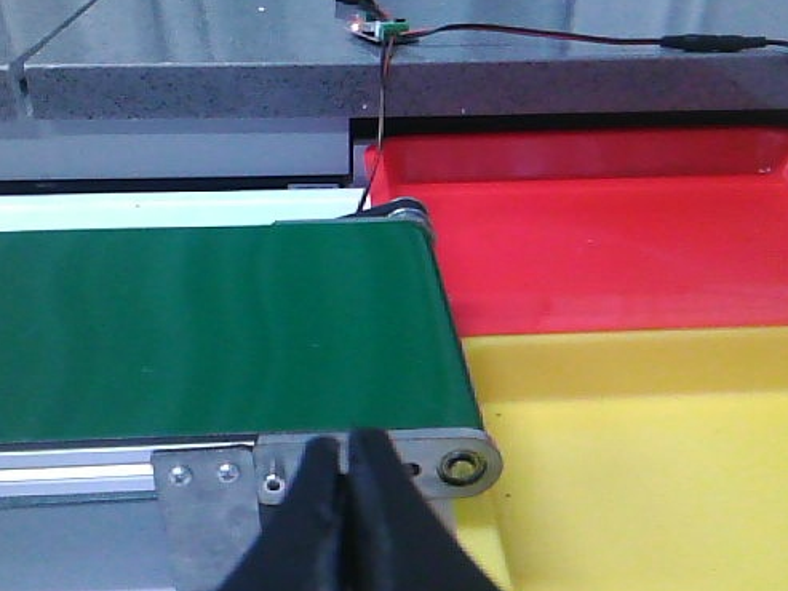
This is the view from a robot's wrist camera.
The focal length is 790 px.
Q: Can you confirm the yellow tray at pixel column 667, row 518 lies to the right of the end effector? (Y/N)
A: Y.
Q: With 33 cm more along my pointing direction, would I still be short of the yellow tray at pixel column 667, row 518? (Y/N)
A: N.
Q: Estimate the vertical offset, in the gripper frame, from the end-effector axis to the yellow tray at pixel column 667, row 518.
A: 12.7 cm down.
